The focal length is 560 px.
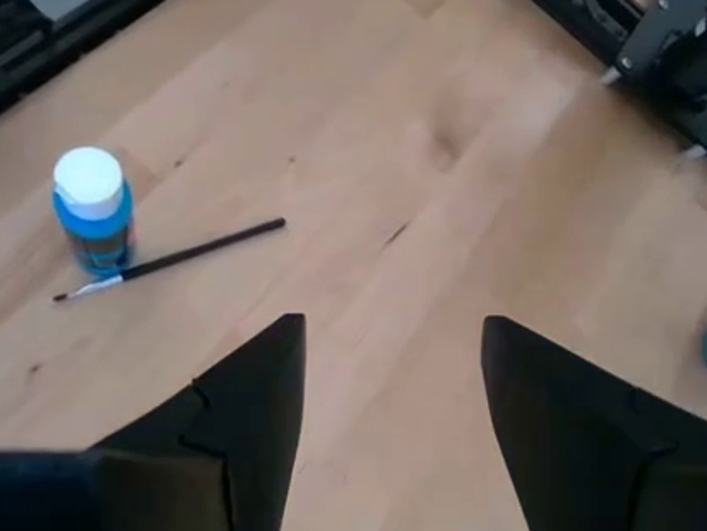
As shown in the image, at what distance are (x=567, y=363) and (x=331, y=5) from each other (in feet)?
1.359

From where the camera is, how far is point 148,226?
0.336m

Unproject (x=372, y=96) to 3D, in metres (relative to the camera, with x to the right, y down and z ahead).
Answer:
(0.014, -0.128, 0.417)

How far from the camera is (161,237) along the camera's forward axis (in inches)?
13.23

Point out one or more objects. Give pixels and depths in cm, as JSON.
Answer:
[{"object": "dark-handled paintbrush", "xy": [173, 261], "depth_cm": 33.2}]

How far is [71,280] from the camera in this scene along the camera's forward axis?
0.313 metres

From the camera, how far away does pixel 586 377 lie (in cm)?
7.9

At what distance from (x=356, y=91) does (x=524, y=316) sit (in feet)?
0.678

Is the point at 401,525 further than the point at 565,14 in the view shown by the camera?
No

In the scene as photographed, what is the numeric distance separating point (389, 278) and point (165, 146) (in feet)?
0.559

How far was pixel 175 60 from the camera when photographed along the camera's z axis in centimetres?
37.4

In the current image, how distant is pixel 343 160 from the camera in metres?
0.393

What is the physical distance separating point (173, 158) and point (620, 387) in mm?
327

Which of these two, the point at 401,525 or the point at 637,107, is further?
the point at 637,107

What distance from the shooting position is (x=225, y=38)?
39.2 centimetres

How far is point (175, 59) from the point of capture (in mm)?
375

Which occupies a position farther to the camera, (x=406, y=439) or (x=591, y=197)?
(x=591, y=197)

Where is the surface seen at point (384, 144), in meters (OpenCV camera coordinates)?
(0.023, -0.089, 0.408)
